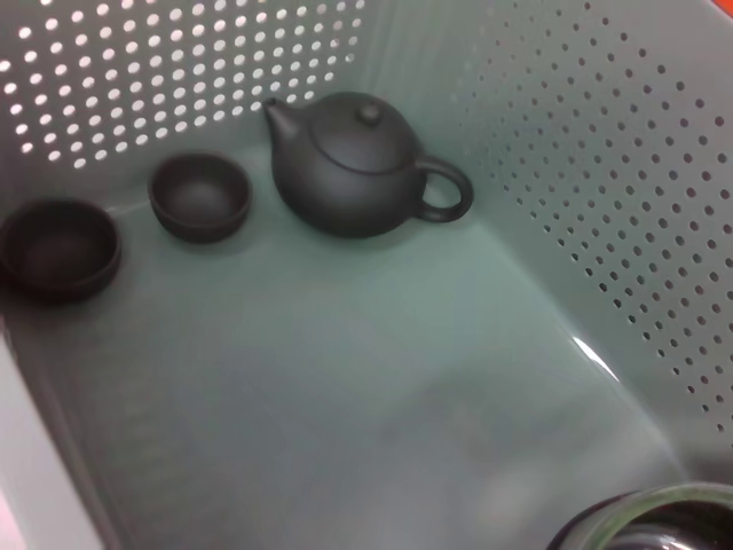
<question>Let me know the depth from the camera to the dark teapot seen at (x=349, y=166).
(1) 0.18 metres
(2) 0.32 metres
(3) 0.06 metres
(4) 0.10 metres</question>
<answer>2</answer>
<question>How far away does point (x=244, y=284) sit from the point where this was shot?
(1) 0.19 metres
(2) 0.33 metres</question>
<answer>2</answer>
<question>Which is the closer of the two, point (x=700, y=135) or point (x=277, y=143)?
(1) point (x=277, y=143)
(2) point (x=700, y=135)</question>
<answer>2</answer>
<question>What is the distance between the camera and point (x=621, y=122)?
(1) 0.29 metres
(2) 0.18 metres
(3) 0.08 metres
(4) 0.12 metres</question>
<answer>1</answer>
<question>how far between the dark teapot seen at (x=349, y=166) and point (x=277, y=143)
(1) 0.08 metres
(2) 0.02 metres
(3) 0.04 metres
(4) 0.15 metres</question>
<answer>3</answer>
